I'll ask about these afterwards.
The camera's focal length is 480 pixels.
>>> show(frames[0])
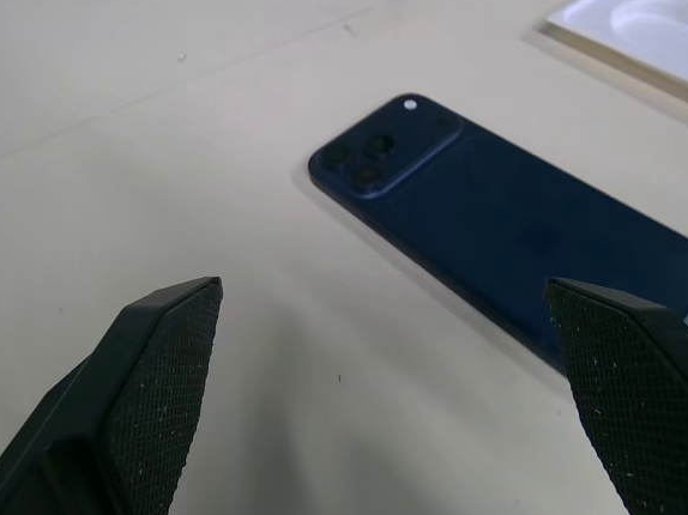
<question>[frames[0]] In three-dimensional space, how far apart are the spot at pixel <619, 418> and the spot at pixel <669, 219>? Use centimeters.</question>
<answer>roughly 14.9 cm</answer>
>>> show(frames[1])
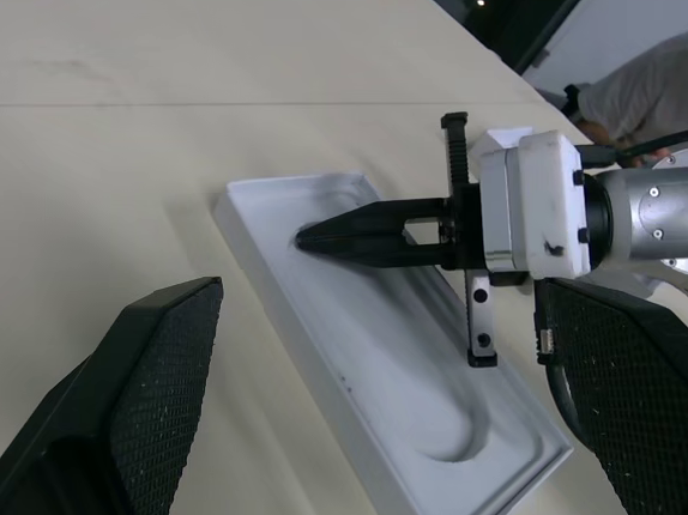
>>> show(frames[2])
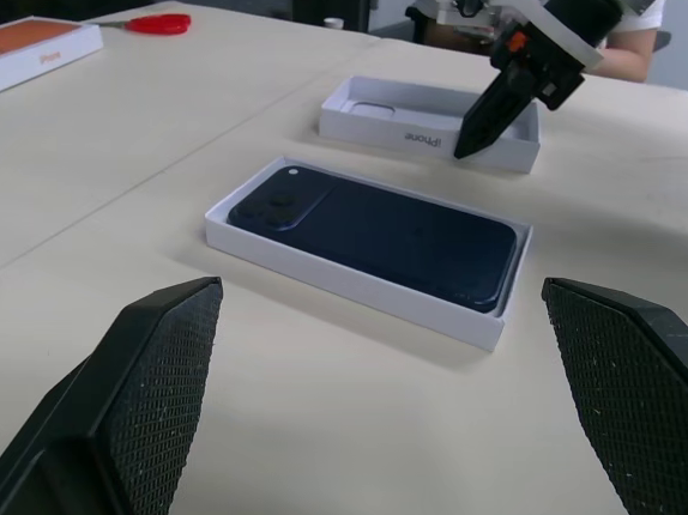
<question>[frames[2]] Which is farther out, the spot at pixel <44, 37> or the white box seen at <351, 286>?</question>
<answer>That's the spot at pixel <44, 37>.</answer>
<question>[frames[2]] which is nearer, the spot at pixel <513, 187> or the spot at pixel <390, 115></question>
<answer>The spot at pixel <513, 187> is closer to the camera.</answer>
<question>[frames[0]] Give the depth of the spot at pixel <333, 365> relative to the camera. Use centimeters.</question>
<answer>Looks like 15.5 cm.</answer>
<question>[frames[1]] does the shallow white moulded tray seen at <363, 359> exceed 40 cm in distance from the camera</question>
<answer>Nope</answer>
